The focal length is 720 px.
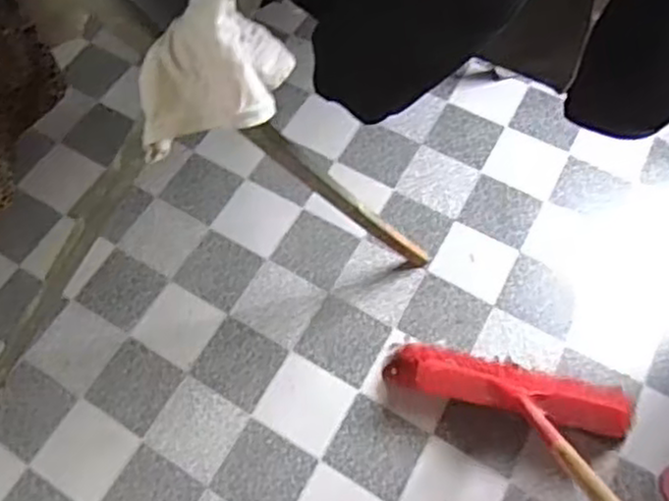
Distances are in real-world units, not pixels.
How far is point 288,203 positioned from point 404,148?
299mm

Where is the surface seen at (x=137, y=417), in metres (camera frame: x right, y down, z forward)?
(-0.356, 0.299, 1.285)

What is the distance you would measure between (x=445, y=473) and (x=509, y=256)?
44.9cm

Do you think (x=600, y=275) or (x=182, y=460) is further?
(x=600, y=275)

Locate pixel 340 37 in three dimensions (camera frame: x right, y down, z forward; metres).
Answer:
(0.006, -0.232, 0.768)

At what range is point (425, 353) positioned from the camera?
1.310 m

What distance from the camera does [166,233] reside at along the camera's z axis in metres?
1.460

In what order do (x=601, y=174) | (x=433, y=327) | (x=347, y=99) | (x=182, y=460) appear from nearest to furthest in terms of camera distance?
(x=347, y=99), (x=182, y=460), (x=433, y=327), (x=601, y=174)

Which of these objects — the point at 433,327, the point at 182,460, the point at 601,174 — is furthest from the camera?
the point at 601,174

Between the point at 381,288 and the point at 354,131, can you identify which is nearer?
the point at 381,288

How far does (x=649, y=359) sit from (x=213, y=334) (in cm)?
79.5

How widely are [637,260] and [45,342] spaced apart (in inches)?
46.40

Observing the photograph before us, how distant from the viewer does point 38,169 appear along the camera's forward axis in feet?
5.081

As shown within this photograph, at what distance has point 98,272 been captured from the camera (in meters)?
1.410

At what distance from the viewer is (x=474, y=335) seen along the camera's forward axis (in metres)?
1.429

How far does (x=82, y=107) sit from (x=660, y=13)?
3.963 ft

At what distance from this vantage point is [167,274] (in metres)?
1.423

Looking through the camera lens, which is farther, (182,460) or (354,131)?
(354,131)

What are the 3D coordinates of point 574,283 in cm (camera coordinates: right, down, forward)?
(46.3, 5.9, 149.2)

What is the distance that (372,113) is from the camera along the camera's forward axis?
2.662 feet

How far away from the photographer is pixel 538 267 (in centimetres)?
149.9

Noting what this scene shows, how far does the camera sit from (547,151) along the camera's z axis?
5.289 feet

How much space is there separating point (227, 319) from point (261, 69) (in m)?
0.858
